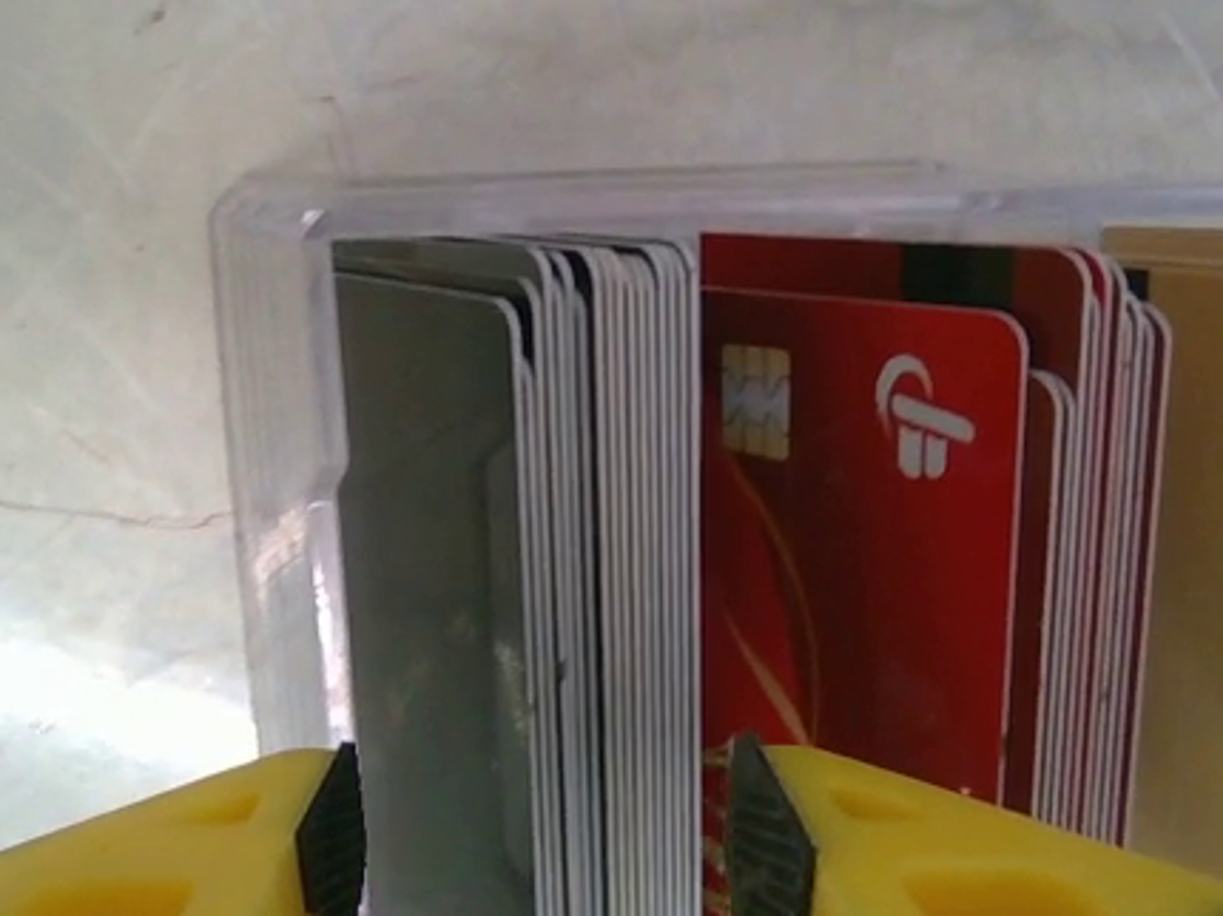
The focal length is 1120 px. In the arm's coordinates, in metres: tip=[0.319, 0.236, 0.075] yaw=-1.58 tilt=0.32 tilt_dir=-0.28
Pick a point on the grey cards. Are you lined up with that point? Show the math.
Grey cards: at (487, 550)
Spot straight below the gripper: (542, 795)
Gap right in the picture ~ -0.003 m
Gap up in the picture ~ 0.021 m
Picture right, in the arm's axes = (cos(yaw), sin(yaw)) = (cos(-1.58), sin(-1.58)) = (-0.009, -1.000)
Picture up, in the arm's axes = (-sin(yaw), cos(yaw)) = (1.000, -0.009)
Move = gap right * picture right + gap up * picture up = -0.003 * (-0.009, -1.000) + 0.021 * (1.000, -0.009) = (0.021, 0.003) m
New position = tip + move = (0.319, 0.236) + (0.021, 0.003) = (0.340, 0.239) m
Length of the move = sqrt(0.021**2 + 0.003**2) = 0.021 m
Lined up (within 0.02 m)? 0.021 >= 0.02, so no
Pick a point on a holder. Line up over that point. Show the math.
Holder: at (274, 470)
Spot straight below the gripper: (542, 795)
Gap right in the picture ~ -0.030 m
Gap up in the picture ~ 0.016 m
Picture right, in the arm's axes = (cos(yaw), sin(yaw)) = (cos(-1.58), sin(-1.58)) = (-0.009, -1.000)
Picture up, in the arm's axes = (-sin(yaw), cos(yaw)) = (1.000, -0.009)
Move = gap right * picture right + gap up * picture up = -0.030 * (-0.009, -1.000) + 0.016 * (1.000, -0.009) = (0.016, 0.030) m
New position = tip + move = (0.319, 0.236) + (0.016, 0.030) = (0.335, 0.266) m
Length of the move = sqrt(0.016**2 + 0.030**2) = 0.034 m
Lined up to begin with (within 0.02 m)? 0.034 >= 0.02, so no
